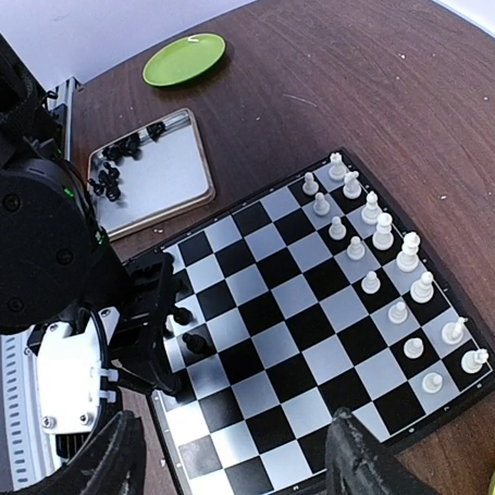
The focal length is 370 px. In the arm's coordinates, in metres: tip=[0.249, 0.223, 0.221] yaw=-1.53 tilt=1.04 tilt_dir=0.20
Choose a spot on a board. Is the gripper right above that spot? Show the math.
Board: pixel (305, 345)
Where the gripper would land: (302, 441)
Gap right in the image ~ 0.008 m
Gap up in the image ~ 0.079 m
Image right, in the arm's axes = (cos(yaw), sin(yaw)) = (cos(-1.53), sin(-1.53)) = (0.041, -0.999)
Image up, in the arm's axes = (-sin(yaw), cos(yaw)) = (0.999, 0.041)
Move = gap right * image right + gap up * image up = 0.008 * (0.041, -0.999) + 0.079 * (0.999, 0.041) = (0.079, -0.005) m
Target = tip + move = (0.249, 0.223) + (0.079, -0.005) = (0.328, 0.218) m
Distance to move = sqrt(0.079**2 + (-0.005)**2) = 0.079 m
Lined up (within 0.02 m)? 0.079 >= 0.02, so no
